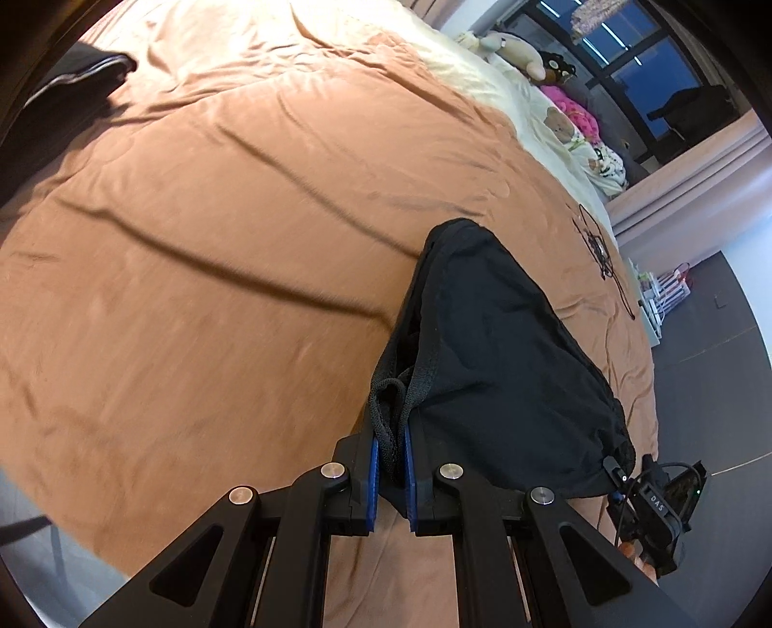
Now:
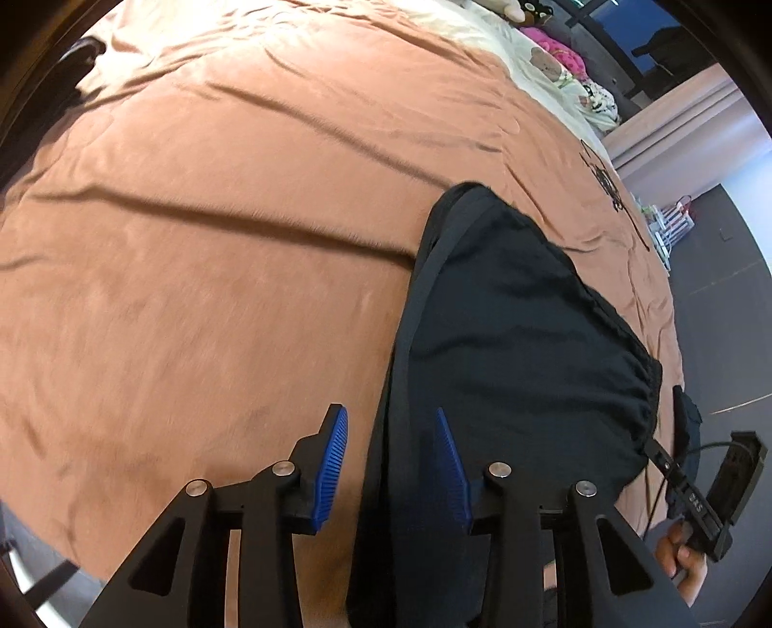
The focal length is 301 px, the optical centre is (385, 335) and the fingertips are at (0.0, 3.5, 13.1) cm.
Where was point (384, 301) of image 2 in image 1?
[319, 353]
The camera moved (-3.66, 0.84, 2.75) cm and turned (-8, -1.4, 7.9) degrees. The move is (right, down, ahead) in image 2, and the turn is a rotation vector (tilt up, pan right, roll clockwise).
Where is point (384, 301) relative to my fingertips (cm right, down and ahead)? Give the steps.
Match in image 1: (319, 353)
Lens distortion: small
Corrected for the turn = (319, 353) rotated by (8, 1.4, -7.9) degrees = (327, 319)
Shift in x = 327 - 384 = -57 px
Pixels from centre = 327 - 385 = -58 px
Depth = (focal length * move right - pixels from centre * move ahead) / shift = (301 * (-3.66) - (-58) * 2.75) / (-57) = (-1101.66 - (-159.5)) / (-57) = -942.16 / (-57) = 16.5 cm
Right of the camera = (x - centre x) * depth / focal length = (384 - 385) * 16.5 / 301 = -0.1 cm
Down from the camera = (y - centre y) * depth / focal length = (301 - 335) * 16.5 / 301 = -1.9 cm
Offset = (right, down, depth) - fingertips = (-0.1, -1.9, 16.5) - (0.0, 3.5, 13.1) = (-0.1, -5.4, 3.4) cm
Between the fingers? no
